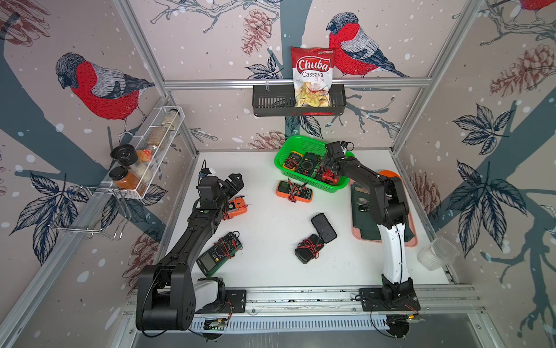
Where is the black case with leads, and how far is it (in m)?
(308, 248), 0.820 m
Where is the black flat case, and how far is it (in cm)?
(324, 228), 88.7 cm
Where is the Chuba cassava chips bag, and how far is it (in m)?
(313, 86), 0.851 m
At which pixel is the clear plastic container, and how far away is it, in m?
(442, 252), 0.904 m
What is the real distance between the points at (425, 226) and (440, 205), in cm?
11.6
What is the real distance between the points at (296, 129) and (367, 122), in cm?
39.9
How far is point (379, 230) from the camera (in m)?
0.637
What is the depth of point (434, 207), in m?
0.963
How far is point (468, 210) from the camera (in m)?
0.788
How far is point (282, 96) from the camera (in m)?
0.968
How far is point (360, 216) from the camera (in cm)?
95.3
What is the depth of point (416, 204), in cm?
106.0
